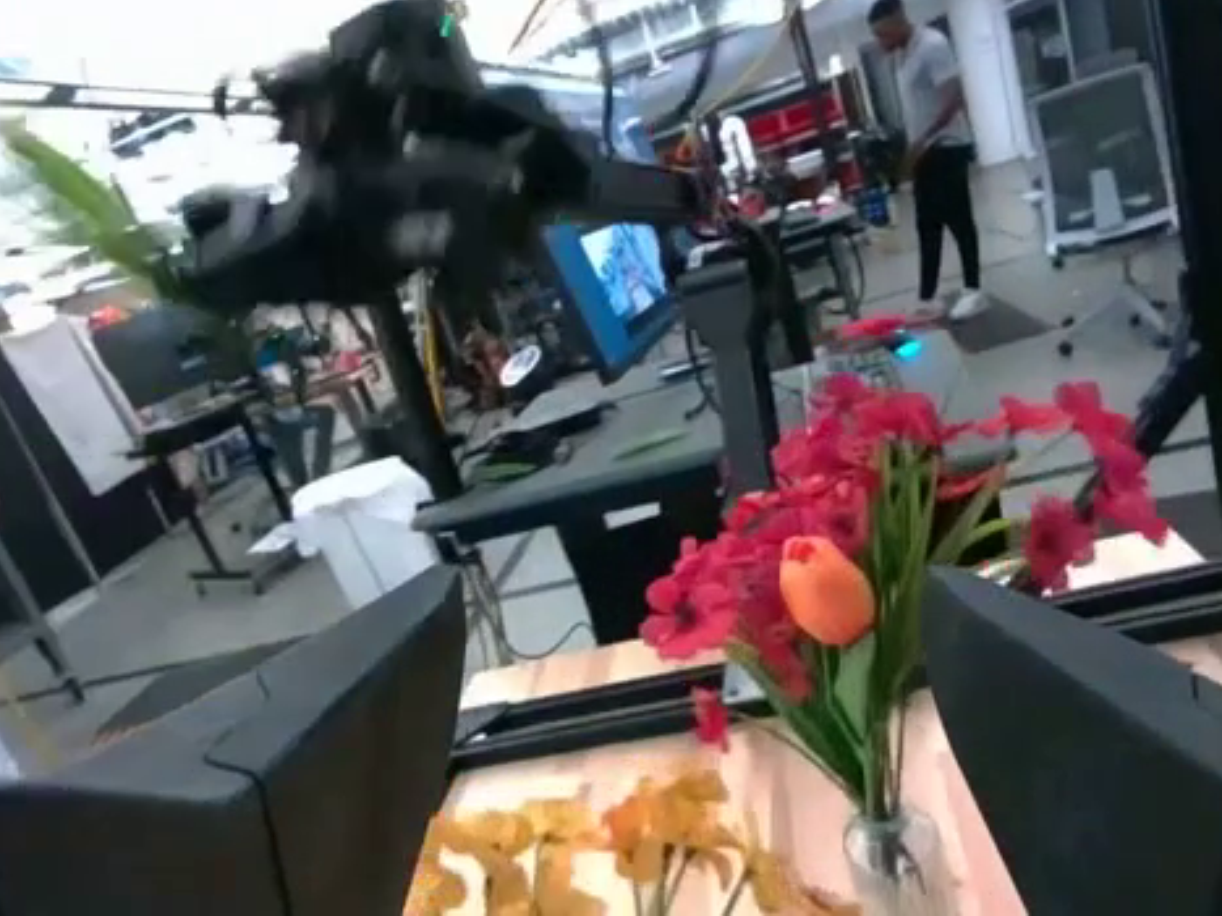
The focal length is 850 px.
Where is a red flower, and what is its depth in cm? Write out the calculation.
Location: (1058, 548)
Opposite edges: (1058, 498), (1058, 587)
Apparent span = 587 - 498 = 89 px
True span ~ 3.4 cm
Distance = focal length * true span / apparent span = 850 * 3.4 / 89 = 32.5 cm
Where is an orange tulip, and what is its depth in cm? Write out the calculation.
Location: (825, 584)
Opposite edges: (782, 551), (864, 632)
Apparent span = sqrt((864 - 782)**2 + (632 - 551)**2) = 115 px
True span ~ 4.6 cm
Distance = focal length * true span / apparent span = 850 * 4.6 / 115 = 34.0 cm
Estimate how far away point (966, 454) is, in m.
0.366
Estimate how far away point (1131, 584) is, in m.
0.727
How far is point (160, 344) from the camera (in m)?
4.095
